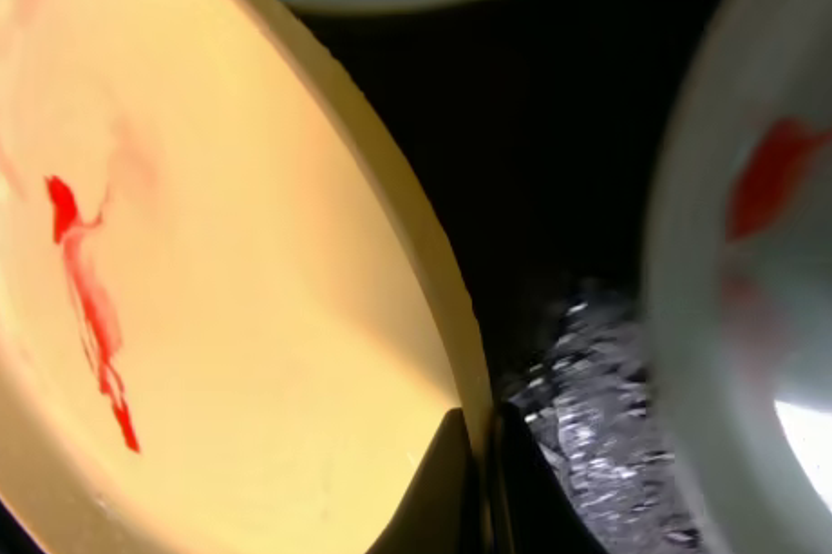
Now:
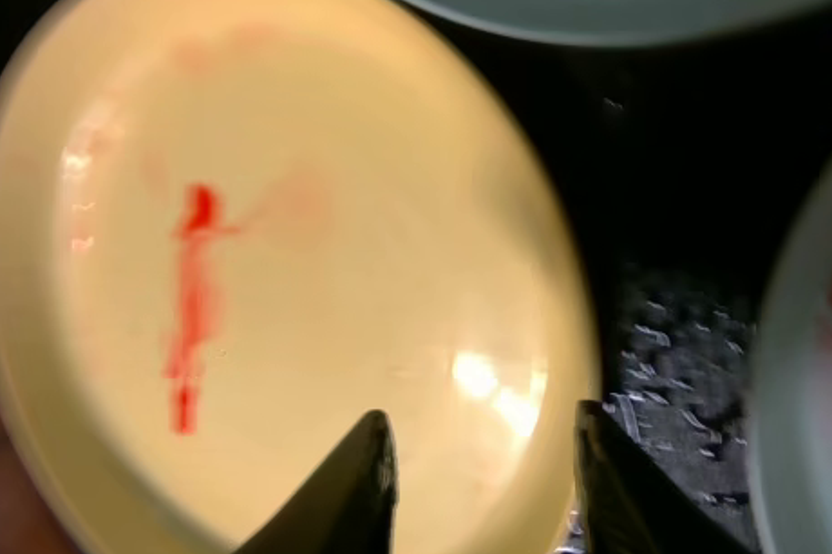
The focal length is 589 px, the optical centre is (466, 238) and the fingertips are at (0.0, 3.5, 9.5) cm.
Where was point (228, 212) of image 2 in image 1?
[83, 205]
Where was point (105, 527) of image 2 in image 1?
out of view
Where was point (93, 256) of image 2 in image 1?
out of view
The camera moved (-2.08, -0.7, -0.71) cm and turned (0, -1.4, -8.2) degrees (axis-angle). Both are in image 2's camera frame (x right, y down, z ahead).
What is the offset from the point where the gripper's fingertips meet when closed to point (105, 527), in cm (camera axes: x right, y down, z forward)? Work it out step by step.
Match in image 1: out of view, so can't triangulate
Depth: about 18.1 cm
Right of the camera: about -11.2 cm
Down from the camera: about 9.0 cm
Offset = (right, down, depth) - fingertips = (-11.2, 9.0, 18.1) - (0.0, 3.5, 9.5) = (-11.2, 5.5, 8.6) cm
Would the fingertips close on that exact spot? no
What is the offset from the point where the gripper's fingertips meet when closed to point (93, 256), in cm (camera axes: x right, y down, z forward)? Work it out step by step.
Match in image 1: out of view, so can't triangulate
Depth: about 17.3 cm
Right of the camera = (x - centre x) * depth / focal length = (93 - 466) * 17.3 / 589 = -11.0 cm
Down from the camera = (y - centre y) * depth / focal length = (256 - 238) * 17.3 / 589 = 0.5 cm
Offset = (right, down, depth) - fingertips = (-11.0, 0.5, 17.3) - (0.0, 3.5, 9.5) = (-11.0, -3.0, 7.8) cm
Would the fingertips close on that exact spot? no
